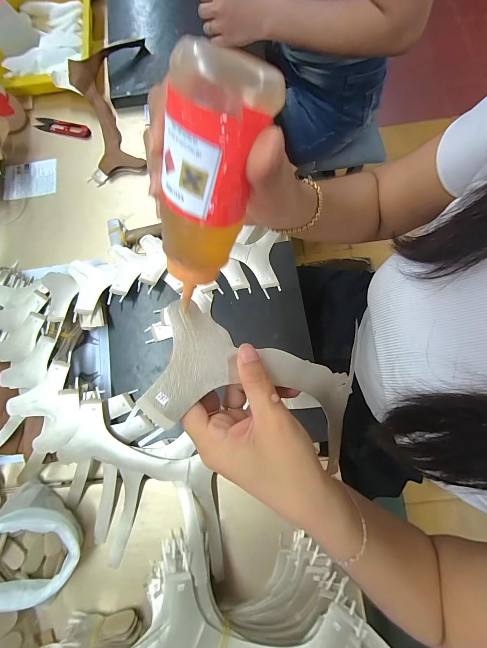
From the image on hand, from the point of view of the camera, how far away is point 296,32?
433mm

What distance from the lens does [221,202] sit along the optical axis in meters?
0.133

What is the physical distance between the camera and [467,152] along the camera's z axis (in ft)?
0.713

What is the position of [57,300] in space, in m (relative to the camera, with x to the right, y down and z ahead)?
(-0.283, -0.038, 0.428)

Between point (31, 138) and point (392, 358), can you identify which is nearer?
point (392, 358)

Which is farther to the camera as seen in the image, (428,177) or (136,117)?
(136,117)

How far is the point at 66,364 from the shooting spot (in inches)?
16.00

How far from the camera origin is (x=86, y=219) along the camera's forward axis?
0.505m

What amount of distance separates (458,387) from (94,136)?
2.202 feet

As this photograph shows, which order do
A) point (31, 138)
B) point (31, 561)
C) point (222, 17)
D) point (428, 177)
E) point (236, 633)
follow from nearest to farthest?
point (428, 177) < point (236, 633) < point (31, 561) < point (222, 17) < point (31, 138)

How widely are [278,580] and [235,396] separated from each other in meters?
0.318

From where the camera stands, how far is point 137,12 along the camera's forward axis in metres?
0.536

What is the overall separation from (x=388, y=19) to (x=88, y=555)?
33.58 inches

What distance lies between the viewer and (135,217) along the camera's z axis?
0.494 metres

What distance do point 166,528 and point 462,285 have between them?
0.458 metres

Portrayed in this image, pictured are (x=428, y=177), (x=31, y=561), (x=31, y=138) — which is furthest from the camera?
(x=31, y=138)

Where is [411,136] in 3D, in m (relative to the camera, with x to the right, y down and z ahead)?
(0.783, -0.883, 1.298)

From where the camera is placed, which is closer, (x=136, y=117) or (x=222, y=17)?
(x=222, y=17)

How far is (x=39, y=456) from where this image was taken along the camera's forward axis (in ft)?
1.292

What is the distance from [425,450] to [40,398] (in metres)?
0.452

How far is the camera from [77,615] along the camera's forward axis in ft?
1.267

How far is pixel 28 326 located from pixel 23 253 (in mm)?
157

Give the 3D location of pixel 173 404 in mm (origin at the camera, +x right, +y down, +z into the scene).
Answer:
(-46, 51, 186)
